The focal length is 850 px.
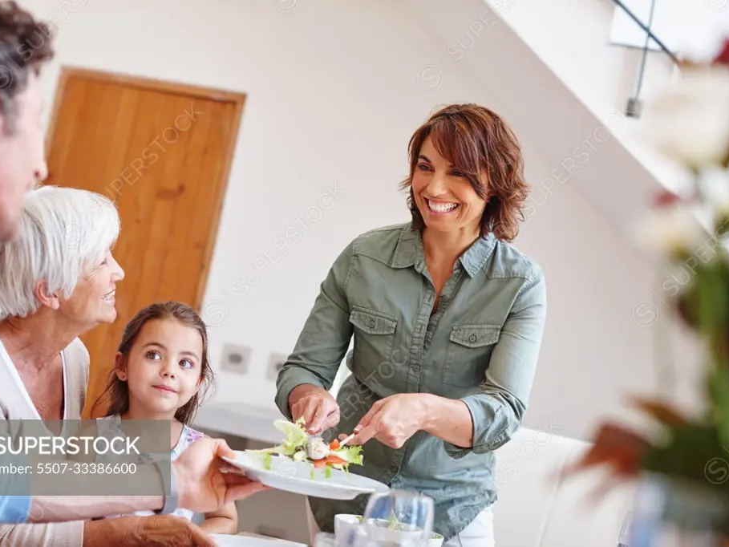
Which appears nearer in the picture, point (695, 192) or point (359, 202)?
point (695, 192)

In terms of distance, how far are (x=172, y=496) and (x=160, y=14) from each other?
3607mm

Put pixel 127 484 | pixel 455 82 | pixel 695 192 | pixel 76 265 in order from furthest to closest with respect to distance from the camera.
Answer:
pixel 455 82, pixel 76 265, pixel 127 484, pixel 695 192

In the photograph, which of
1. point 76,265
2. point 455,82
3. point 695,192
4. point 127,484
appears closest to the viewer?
point 695,192

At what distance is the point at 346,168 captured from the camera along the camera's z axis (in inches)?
171

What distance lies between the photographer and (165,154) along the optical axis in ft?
14.7

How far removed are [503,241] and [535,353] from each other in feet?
1.11

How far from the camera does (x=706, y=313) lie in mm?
588

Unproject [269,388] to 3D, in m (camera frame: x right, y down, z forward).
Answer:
(-0.47, 0.57, 4.23)

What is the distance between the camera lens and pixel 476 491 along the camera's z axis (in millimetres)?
2014

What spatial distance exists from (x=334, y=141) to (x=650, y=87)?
62.5 inches

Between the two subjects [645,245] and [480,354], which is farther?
[480,354]

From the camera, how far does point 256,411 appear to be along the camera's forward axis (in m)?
3.97

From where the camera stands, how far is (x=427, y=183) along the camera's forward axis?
6.70ft

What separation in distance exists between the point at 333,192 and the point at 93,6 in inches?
65.6

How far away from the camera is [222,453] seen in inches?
57.6

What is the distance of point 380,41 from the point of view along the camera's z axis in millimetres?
4378

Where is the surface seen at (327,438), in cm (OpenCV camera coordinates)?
(-9, 42, 217)

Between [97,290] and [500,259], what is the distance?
38.1 inches

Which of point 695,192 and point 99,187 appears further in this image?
point 99,187

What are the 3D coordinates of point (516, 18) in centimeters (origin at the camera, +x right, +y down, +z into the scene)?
(62, -103, 345)

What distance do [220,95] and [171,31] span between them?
448 mm

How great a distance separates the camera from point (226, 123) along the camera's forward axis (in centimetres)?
447
